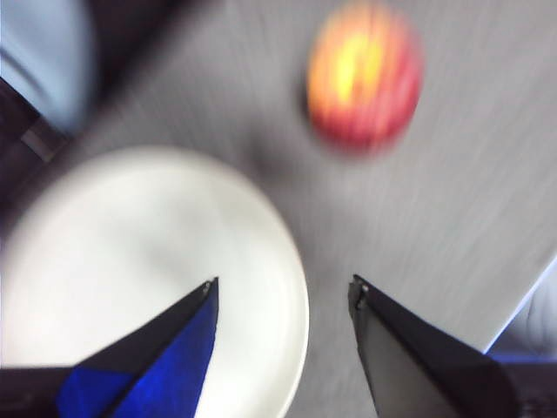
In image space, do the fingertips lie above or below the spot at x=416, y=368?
In the picture, the fingertips are above the spot at x=416, y=368.

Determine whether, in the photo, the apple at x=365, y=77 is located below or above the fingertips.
In the photo, the apple at x=365, y=77 is above the fingertips.

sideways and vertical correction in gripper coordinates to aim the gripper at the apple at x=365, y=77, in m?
You'd move 0.052 m to the right and 0.062 m up.

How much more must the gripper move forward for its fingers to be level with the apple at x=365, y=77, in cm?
15.3 cm ahead.

